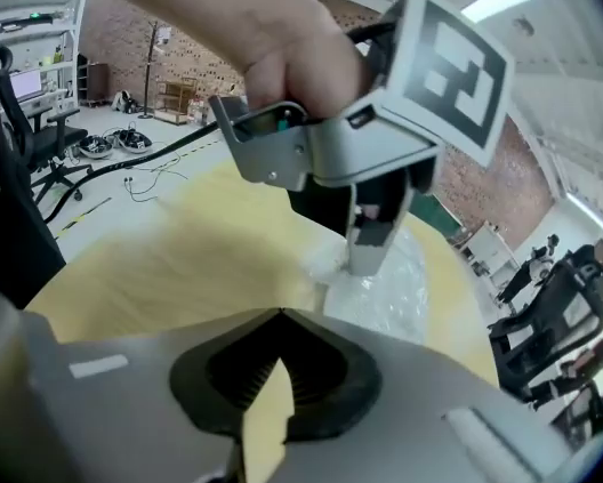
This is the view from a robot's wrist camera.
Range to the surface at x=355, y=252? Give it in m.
0.137 metres

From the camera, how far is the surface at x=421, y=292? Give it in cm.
24.3 centimetres

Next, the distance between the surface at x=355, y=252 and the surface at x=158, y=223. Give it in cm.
21.1 centimetres

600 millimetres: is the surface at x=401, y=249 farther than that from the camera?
nope

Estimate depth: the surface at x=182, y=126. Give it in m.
1.994 metres

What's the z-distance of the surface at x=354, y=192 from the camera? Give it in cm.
11.5 centimetres

